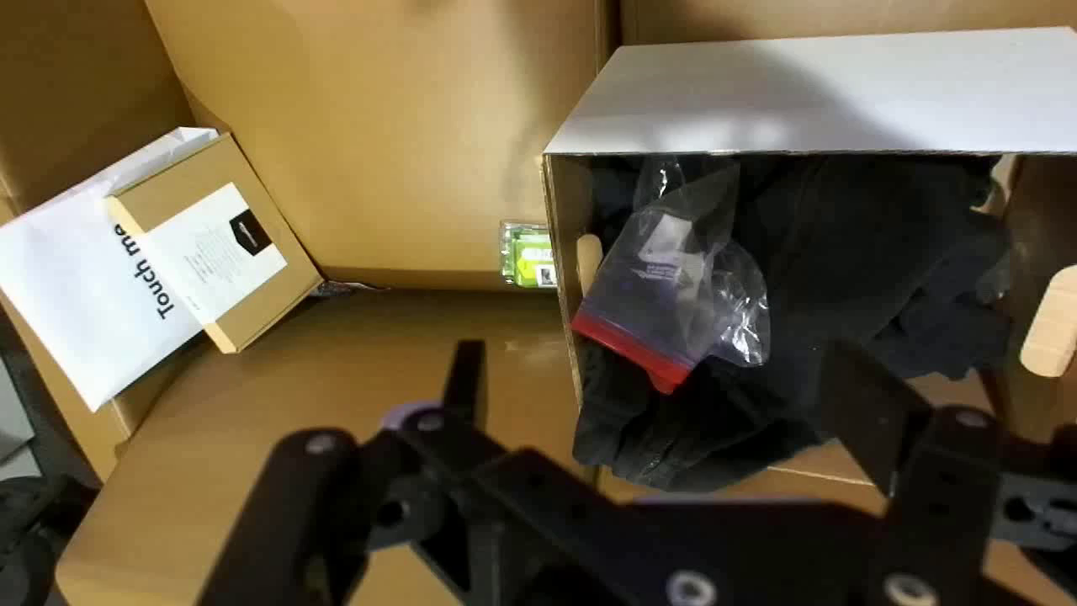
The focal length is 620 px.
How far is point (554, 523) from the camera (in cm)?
8.3
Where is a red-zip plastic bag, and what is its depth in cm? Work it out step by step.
Position in the image: (657, 282)
Endpoints: (646, 205), (685, 379)
Apparent size = √((685 - 646)² + (379 - 205)²) = 178 px
Physical size ≈ 13.2 cm
Depth = focal length × physical size / apparent size = 620 × 13.2 / 178 = 46.0 cm
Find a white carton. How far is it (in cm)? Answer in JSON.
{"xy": [808, 96], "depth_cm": 47.1}
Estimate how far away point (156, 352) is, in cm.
76.5
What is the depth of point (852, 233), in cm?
46.2
